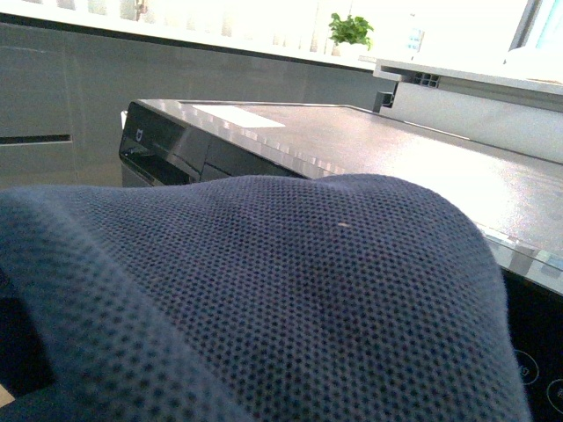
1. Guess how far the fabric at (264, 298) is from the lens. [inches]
It's about 2.6 inches away.
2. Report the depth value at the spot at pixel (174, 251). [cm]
It's roughly 7.1 centimetres from the lens.
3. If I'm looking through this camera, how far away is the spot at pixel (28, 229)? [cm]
It's 6.9 centimetres away.
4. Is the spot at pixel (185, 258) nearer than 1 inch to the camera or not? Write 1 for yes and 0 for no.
0
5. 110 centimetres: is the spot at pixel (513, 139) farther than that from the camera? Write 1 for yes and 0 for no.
0
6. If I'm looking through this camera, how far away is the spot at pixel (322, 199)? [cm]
The depth is 7.5 centimetres.
